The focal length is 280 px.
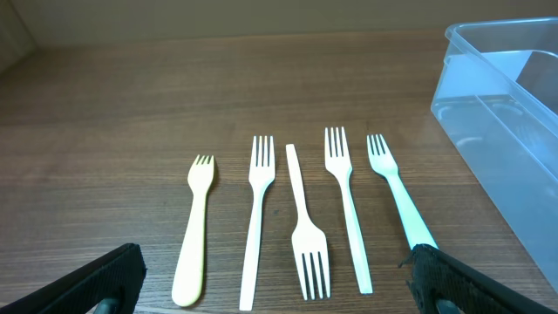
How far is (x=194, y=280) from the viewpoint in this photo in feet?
0.718

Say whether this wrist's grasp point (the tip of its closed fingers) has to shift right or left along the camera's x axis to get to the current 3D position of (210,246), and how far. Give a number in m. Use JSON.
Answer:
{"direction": "left", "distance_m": 0.059}

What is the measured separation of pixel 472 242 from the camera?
9.16 inches

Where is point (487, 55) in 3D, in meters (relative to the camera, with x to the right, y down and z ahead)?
(0.235, -0.116, 0.316)

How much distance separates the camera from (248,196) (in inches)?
10.98

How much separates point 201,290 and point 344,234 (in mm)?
125

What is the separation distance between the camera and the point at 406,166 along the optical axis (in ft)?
0.972

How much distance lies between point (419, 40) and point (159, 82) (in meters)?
0.459

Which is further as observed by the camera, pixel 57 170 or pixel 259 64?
pixel 259 64

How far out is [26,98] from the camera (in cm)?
43.8

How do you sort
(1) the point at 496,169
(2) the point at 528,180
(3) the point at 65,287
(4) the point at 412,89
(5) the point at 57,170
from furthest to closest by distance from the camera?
(4) the point at 412,89
(5) the point at 57,170
(1) the point at 496,169
(2) the point at 528,180
(3) the point at 65,287

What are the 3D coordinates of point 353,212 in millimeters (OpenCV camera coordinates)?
(67, 50, 258)

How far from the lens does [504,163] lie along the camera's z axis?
0.780 ft

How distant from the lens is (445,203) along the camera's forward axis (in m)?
0.262

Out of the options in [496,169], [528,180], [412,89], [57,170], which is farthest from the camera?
[412,89]

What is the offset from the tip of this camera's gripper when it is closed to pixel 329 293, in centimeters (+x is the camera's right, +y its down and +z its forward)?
(3.8, 6.8, 11.5)

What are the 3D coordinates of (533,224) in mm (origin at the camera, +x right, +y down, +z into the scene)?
(195, 51, 216)

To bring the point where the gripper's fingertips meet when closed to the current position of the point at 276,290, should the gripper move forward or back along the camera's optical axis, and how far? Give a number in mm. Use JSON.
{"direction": "forward", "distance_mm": 119}

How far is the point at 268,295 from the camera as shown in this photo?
0.212m

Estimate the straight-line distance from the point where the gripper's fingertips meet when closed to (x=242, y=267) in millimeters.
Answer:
147

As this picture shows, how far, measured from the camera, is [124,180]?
30.3 cm

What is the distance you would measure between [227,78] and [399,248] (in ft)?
1.126

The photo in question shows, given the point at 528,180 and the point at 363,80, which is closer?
the point at 528,180

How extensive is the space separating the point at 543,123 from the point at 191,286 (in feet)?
0.912

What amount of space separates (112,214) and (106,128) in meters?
0.151

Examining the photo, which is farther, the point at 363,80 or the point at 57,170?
the point at 363,80

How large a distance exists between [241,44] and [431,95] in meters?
0.345
